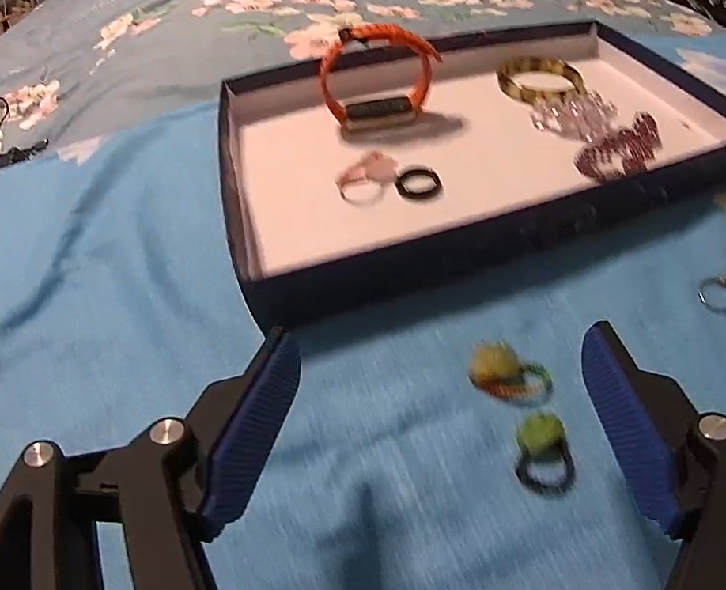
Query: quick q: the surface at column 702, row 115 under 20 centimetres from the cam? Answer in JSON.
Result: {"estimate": false}
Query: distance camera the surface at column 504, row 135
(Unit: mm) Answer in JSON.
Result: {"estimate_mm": 264}
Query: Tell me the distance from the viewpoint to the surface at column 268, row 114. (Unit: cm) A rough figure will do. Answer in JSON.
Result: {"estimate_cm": 30}
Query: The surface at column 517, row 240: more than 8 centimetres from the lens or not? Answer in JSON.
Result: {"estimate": true}
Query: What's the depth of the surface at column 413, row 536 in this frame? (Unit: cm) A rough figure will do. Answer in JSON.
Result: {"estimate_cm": 14}
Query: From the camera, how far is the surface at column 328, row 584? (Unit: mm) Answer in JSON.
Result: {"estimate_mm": 127}
